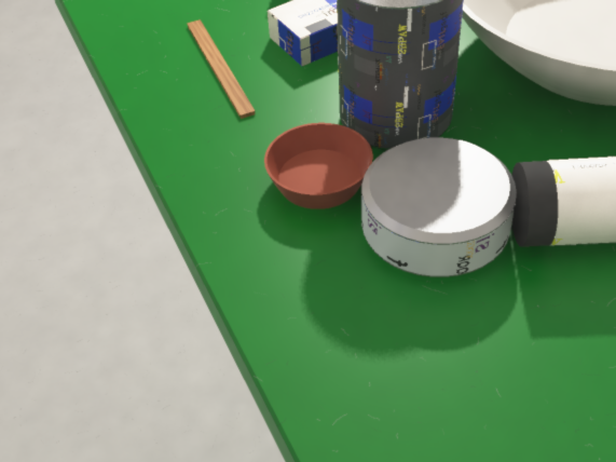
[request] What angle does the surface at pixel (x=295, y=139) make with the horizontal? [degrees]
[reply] 69
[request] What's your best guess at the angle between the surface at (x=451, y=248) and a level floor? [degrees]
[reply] 89
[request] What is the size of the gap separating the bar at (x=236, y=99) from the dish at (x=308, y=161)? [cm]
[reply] 5.0
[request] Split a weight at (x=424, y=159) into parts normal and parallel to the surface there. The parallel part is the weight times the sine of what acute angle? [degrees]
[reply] 0
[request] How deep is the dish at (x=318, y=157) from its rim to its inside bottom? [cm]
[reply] 1.6
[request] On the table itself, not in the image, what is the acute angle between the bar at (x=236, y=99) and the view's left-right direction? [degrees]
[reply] 68
